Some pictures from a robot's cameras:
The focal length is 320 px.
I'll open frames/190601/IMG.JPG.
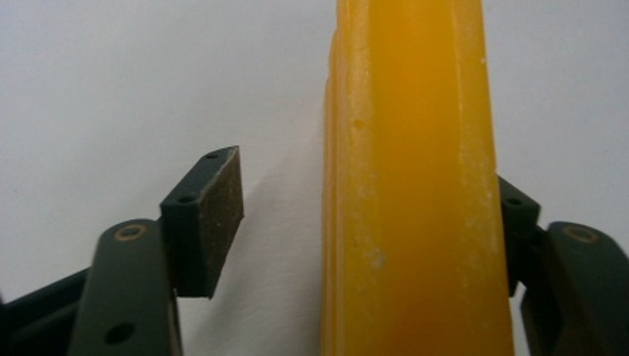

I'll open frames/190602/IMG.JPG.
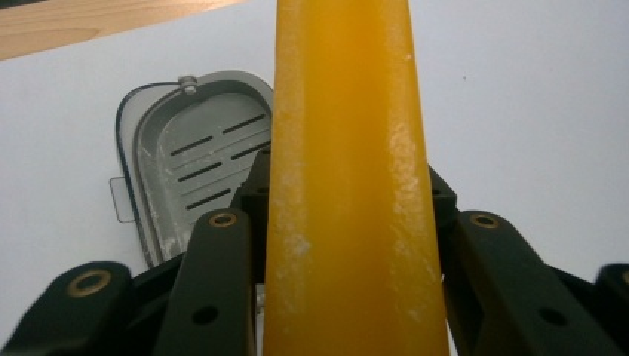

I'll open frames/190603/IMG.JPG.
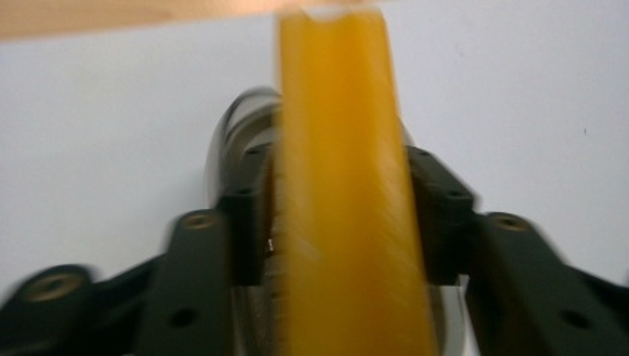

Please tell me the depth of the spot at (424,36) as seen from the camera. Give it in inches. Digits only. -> 9
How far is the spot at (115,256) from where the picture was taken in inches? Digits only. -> 6
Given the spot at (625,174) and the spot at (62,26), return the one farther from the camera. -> spot at (625,174)
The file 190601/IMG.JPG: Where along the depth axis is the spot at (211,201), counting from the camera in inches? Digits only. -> 3
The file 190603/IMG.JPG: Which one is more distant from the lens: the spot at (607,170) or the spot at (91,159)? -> spot at (607,170)
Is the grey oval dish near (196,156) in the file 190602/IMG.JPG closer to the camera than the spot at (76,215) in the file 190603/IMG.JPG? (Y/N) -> N
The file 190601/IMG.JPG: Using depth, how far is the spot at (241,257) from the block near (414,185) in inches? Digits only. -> 3
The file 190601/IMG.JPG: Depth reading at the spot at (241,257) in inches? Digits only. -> 5
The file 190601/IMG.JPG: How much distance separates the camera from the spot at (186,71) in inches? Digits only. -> 5
